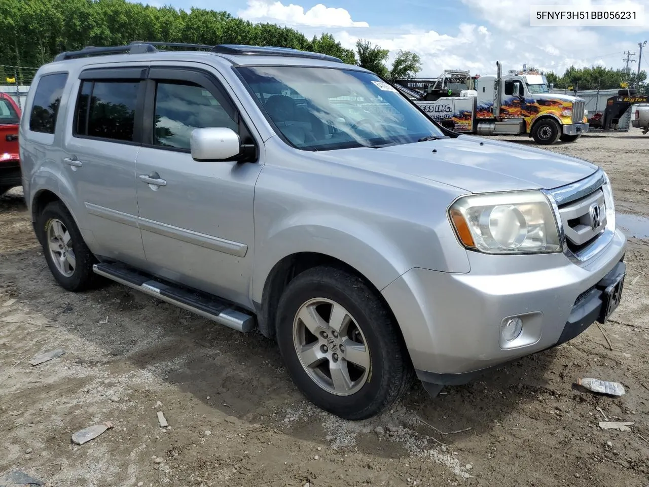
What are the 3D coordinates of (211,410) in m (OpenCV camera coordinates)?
(-0.62, 0.92, 2.97)

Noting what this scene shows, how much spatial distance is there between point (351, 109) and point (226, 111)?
79 cm

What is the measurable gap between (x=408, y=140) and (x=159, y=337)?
2.24 metres

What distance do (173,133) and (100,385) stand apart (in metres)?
1.62

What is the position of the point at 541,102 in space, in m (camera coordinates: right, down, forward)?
(7.56, -4.89, 18.70)

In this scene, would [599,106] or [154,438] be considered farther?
[599,106]

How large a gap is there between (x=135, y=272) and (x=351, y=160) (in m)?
2.12

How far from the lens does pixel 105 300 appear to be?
4.62 m

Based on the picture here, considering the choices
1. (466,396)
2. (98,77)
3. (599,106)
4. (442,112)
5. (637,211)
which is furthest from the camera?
(599,106)

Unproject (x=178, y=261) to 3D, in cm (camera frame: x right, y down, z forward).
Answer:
(-94, 12, 347)

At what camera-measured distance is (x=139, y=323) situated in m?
4.15

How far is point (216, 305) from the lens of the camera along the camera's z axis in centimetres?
332

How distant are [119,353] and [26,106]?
269cm

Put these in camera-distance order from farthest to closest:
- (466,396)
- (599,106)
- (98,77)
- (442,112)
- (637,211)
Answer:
(599,106) → (442,112) → (637,211) → (98,77) → (466,396)

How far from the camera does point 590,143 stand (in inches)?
749

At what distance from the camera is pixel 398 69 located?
58.1 metres

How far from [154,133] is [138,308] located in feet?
5.27

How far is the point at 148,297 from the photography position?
468 cm

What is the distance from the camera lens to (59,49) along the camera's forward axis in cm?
7369

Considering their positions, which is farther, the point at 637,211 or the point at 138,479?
the point at 637,211

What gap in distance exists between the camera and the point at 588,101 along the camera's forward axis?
31.3 m

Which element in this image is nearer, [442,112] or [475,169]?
[475,169]

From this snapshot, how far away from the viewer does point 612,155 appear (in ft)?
48.5
